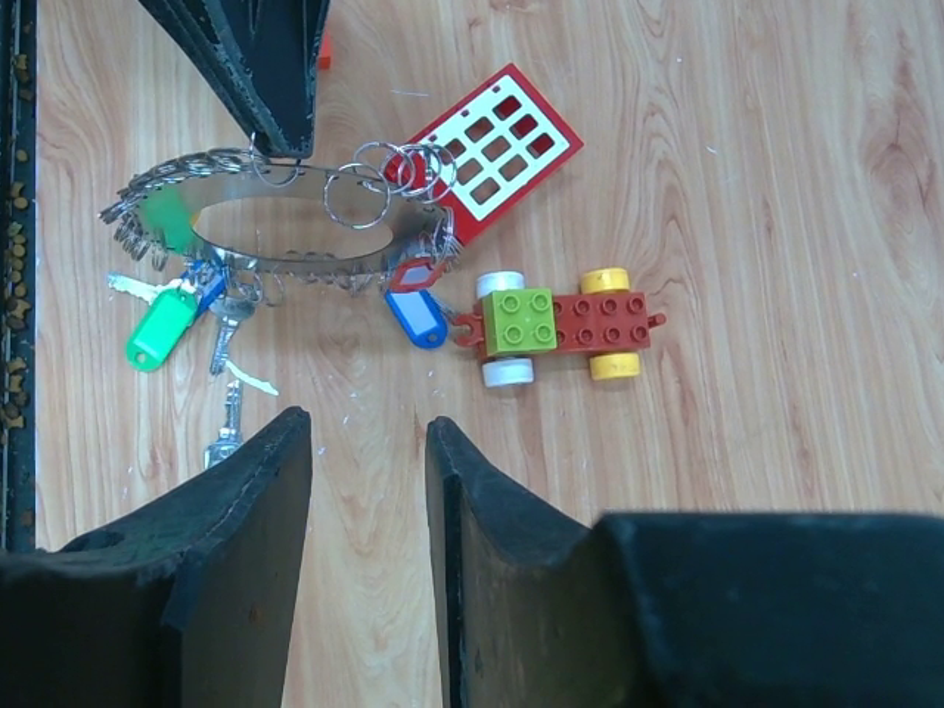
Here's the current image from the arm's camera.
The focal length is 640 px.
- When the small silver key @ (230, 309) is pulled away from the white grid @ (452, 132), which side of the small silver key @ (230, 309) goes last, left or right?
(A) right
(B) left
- A
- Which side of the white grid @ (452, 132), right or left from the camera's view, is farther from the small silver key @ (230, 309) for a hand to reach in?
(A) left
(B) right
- B
